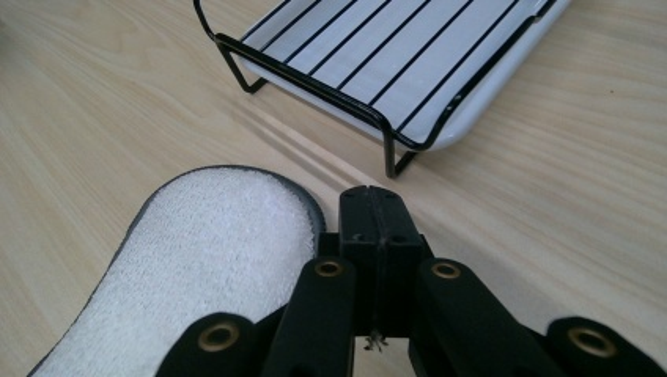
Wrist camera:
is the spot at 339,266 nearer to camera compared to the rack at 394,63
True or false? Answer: true
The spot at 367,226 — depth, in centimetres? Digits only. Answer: 8
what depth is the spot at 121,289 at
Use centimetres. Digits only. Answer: 15
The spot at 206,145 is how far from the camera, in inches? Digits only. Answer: 8
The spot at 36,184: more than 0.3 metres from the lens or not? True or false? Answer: false
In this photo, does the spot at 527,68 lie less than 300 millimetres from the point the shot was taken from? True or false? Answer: true
